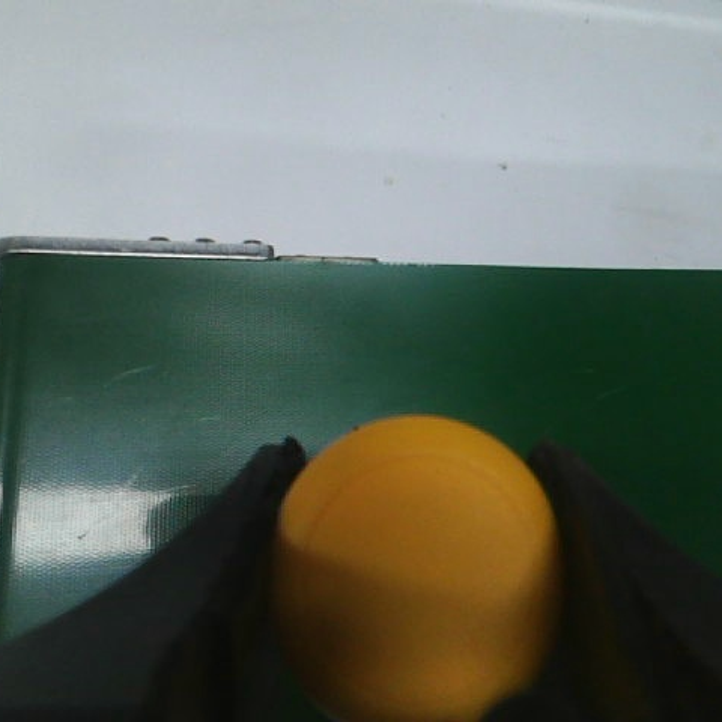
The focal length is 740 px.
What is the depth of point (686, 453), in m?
0.243
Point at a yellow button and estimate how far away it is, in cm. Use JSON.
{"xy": [417, 579], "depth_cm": 9.6}
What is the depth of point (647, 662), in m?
0.076
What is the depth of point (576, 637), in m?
0.096
